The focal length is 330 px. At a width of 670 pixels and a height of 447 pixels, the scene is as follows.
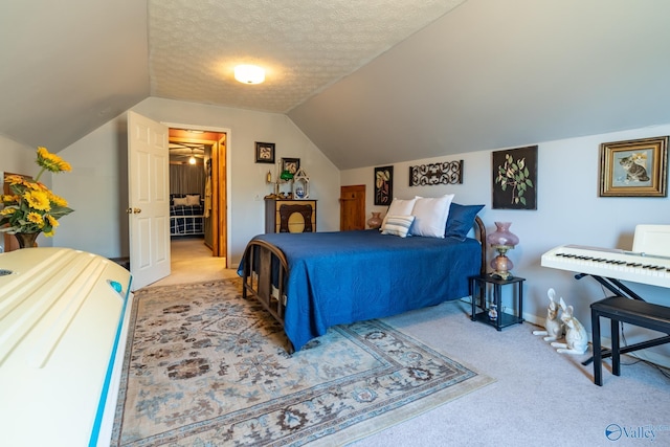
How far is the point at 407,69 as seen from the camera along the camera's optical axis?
3072 mm

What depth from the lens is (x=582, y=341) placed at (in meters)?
2.36

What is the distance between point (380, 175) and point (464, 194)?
4.96ft

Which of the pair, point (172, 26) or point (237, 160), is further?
point (237, 160)

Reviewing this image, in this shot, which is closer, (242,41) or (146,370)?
(146,370)

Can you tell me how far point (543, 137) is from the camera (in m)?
2.88

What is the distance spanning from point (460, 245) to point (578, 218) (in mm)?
951

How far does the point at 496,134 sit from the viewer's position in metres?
3.18

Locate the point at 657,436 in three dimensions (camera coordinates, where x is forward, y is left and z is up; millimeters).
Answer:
(1565, -1551, -1020)

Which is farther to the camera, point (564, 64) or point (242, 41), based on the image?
point (242, 41)

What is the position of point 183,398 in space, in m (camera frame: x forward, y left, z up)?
(1.81, 0.84, -0.97)

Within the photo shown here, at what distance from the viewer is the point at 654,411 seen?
1729mm

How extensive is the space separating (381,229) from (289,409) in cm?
251

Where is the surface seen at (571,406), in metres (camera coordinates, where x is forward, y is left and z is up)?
(1.77, -1.28, -0.99)

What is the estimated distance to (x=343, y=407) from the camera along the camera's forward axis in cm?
174

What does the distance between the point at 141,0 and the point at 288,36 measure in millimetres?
1074

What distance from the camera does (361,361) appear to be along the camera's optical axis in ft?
7.36

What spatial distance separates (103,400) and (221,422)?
1.08 metres

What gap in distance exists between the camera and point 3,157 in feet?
7.73

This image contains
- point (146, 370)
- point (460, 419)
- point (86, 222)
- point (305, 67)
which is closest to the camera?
point (460, 419)

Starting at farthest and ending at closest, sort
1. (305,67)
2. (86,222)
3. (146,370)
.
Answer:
(86,222) > (305,67) > (146,370)

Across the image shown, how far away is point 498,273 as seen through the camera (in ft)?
9.61

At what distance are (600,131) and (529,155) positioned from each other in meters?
0.55
